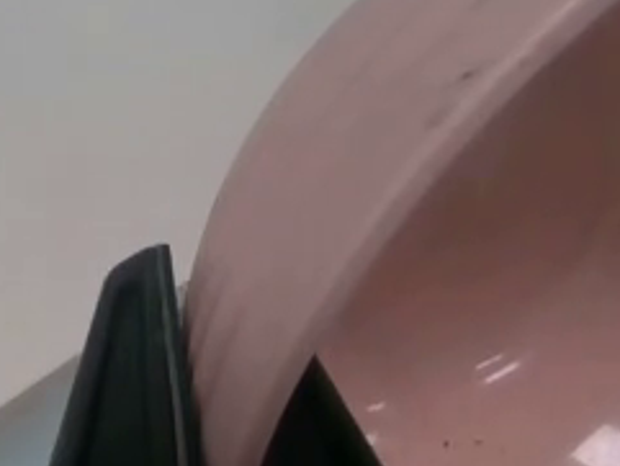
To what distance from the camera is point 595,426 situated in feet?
0.553

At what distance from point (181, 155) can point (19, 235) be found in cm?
11.3

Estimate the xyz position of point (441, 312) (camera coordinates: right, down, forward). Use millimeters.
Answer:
(22, 14, 157)

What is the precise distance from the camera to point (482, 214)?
151 millimetres

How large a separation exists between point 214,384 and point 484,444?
0.093m

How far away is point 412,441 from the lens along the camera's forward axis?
158mm

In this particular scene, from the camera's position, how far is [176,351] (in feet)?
0.303

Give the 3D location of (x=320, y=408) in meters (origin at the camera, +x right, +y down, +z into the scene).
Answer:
(0.001, 0.018, 0.086)

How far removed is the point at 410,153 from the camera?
2.85 inches

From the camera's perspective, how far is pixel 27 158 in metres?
0.441

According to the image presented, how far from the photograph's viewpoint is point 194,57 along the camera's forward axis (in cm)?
56.4

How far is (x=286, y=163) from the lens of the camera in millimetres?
92

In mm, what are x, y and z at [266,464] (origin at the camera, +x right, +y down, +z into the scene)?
(-4, 22, 80)

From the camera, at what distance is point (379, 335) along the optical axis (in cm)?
15.1

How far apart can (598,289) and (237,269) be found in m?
0.097
